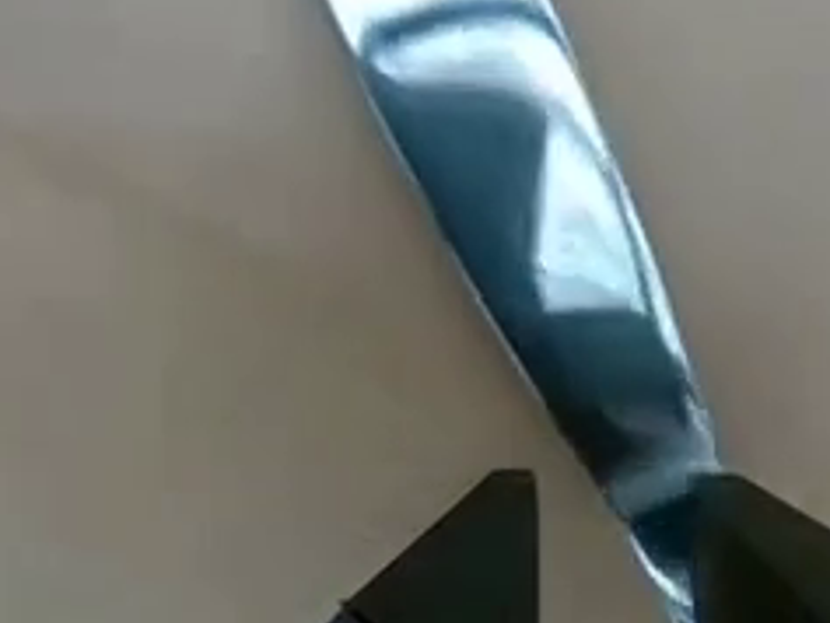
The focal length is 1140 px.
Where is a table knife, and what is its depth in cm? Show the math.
Position in the image: (471, 138)
Opposite edges: (418, 187), (592, 111)
Size in pixels = √((592 − 418)² + (187 − 111)²) = 190 px
Actual size ≈ 1.8 cm
Depth = focal length × actual size / size in pixels = 1140 × 1.8 / 190 = 10.8 cm
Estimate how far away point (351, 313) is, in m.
0.110
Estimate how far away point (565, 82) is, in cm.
10.7
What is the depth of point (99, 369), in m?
0.108
